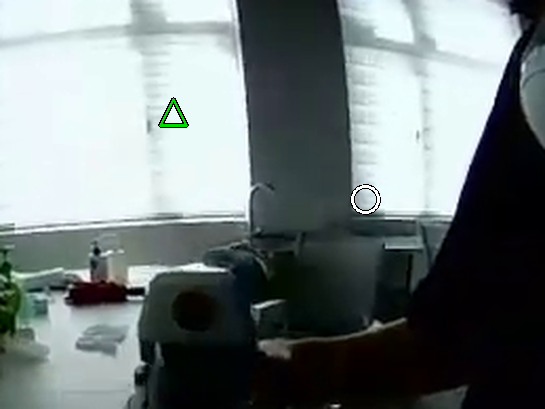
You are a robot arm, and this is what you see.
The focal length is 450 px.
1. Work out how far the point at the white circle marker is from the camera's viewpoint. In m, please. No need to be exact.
Around 2.8 m.
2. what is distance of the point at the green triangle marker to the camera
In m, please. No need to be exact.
Around 2.4 m.
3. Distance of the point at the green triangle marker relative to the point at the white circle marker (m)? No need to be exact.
Around 1.3 m.
